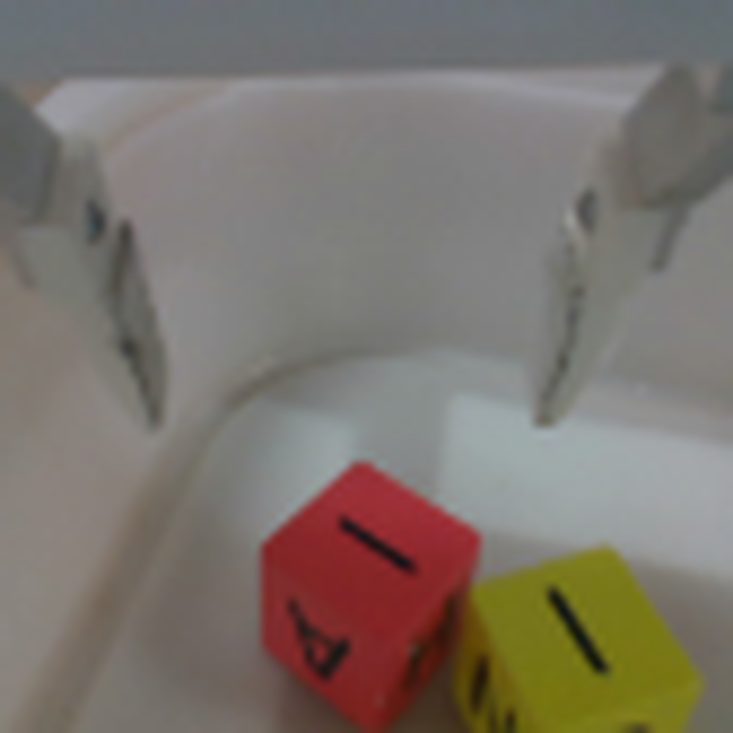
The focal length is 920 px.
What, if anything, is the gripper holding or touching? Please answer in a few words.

Nothing at all.

I need to know which of the spot at pixel (170, 615) and the spot at pixel (493, 431) is farther from the camera.

the spot at pixel (493, 431)

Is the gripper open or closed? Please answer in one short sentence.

The gripper is open.

Is the spot at pixel (641, 641) set back farther from the camera than the spot at pixel (423, 266)? (Y/N)

N

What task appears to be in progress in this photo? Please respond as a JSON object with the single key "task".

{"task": "possibly picking up a cube from a white container"}

I'd like the distance from the camera to the white box seen at (397, 178). A rough figure will do.

26 centimetres

How far back from the lens is the spot at pixel (519, 458)? A rough figure will do.

27 centimetres

